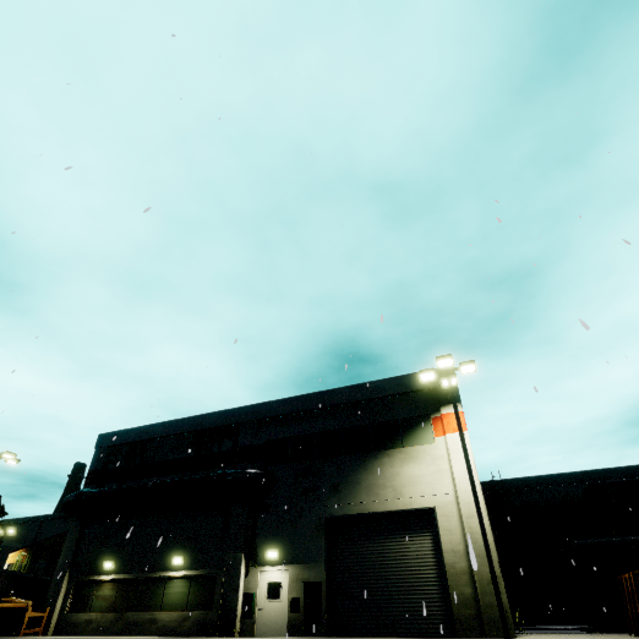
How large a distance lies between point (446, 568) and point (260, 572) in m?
8.27

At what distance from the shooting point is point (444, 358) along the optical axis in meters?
16.7

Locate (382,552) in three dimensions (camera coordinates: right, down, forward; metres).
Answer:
(2.71, 10.24, 15.88)

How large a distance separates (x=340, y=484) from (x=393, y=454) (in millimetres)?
2875

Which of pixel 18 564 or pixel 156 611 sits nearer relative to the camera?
pixel 156 611

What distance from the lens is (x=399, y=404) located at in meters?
19.4

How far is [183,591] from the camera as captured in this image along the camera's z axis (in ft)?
58.2

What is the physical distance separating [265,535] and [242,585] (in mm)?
2232

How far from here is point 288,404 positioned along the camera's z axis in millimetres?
21569

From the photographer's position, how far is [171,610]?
1740 centimetres

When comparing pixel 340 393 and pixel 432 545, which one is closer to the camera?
pixel 432 545

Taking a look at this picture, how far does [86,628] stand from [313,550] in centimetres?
1258

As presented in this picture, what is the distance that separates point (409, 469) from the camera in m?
17.3

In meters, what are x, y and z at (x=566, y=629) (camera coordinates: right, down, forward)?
(15.45, 19.79, 22.82)

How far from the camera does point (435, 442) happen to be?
1767 cm

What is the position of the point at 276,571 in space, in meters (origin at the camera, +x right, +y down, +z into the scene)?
(-1.94, 11.67, 16.75)

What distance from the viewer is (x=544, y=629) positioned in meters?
23.2

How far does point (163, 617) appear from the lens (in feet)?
56.5

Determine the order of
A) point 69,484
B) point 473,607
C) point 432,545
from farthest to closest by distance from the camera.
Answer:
1. point 69,484
2. point 432,545
3. point 473,607

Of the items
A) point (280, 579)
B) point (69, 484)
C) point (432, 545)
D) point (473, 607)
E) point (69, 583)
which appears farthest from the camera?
point (69, 484)

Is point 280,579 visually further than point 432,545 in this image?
Yes

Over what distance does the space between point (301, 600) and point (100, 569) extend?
39.0ft

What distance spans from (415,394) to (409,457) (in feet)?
10.4
